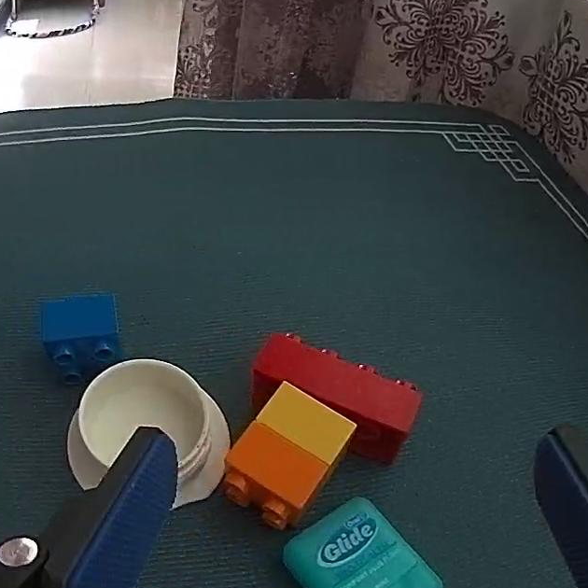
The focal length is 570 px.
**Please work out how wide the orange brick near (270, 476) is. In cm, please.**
3.2

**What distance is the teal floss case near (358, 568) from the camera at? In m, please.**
0.180

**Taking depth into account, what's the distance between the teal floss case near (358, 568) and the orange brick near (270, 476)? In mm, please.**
45

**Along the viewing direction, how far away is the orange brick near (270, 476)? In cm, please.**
18.4

